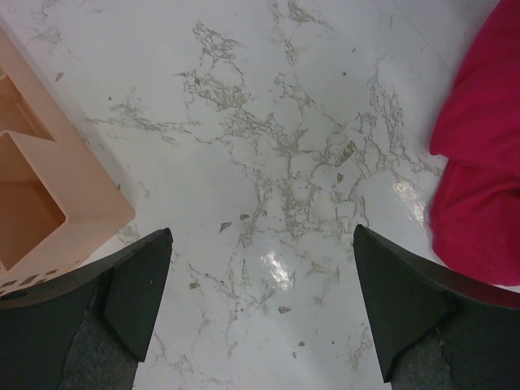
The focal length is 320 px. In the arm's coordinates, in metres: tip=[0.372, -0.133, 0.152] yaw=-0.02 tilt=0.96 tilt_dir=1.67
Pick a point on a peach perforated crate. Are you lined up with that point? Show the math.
Peach perforated crate: at (62, 205)
Where the gripper would land, going straight down: (288, 227)
Offset right in the image ≈ -0.147 m
Offset up in the image ≈ 0.018 m
Image right, in the arm's axes = (cos(yaw), sin(yaw)) = (cos(-0.02), sin(-0.02)) = (1.000, -0.020)
Image up, in the arm's axes = (-sin(yaw), cos(yaw)) = (0.020, 1.000)
Move = offset right · image right + offset up · image up = -0.147 · (1.000, -0.020) + 0.018 · (0.020, 1.000) = (-0.147, 0.021) m
New position = tip + move = (0.372, -0.133) + (-0.147, 0.021) = (0.225, -0.112) m
Length of the move = √((-0.147)² + 0.021²) = 0.148 m
Lined up (within 0.02 m)? 0.148 ≥ 0.02, so no
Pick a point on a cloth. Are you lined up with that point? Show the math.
Cloth: at (475, 207)
Where the gripper would land, going straight down: (288, 227)
Offset right in the image ≈ 0.151 m
Offset up in the image ≈ 0.017 m
Image right, in the arm's axes = (cos(yaw), sin(yaw)) = (cos(-0.02), sin(-0.02)) = (1.000, -0.020)
Image up, in the arm's axes = (-sin(yaw), cos(yaw)) = (0.020, 1.000)
Move = offset right · image right + offset up · image up = 0.151 · (1.000, -0.020) + 0.017 · (0.020, 1.000) = (0.151, 0.014) m
New position = tip + move = (0.372, -0.133) + (0.151, 0.014) = (0.523, -0.119) m
Length of the move = √(0.151² + 0.014²) = 0.152 m
Lined up (within 0.02 m)? 0.152 ≥ 0.02, so no
